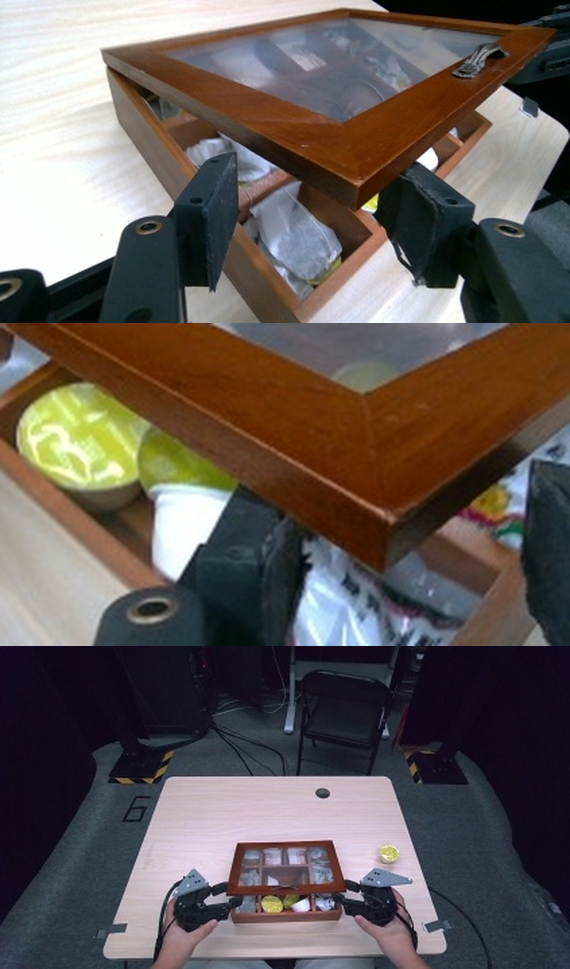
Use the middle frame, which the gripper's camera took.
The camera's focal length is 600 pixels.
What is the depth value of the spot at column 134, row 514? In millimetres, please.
I'd estimate 245mm.
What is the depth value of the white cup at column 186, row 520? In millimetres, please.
I'd estimate 188mm.
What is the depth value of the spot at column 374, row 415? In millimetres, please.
I'd estimate 85mm.
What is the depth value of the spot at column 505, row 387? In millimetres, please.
I'd estimate 93mm.
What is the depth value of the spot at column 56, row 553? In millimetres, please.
I'd estimate 255mm.
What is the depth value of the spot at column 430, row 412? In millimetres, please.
I'd estimate 86mm.
